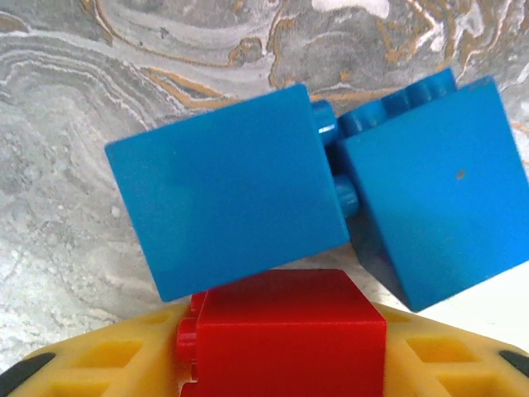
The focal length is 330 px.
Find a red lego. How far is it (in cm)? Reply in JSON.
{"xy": [282, 326], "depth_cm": 6.4}
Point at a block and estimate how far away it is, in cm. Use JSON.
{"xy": [428, 156], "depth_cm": 6.2}
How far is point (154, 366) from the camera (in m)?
0.062
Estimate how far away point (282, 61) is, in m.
0.088
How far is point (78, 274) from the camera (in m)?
0.091
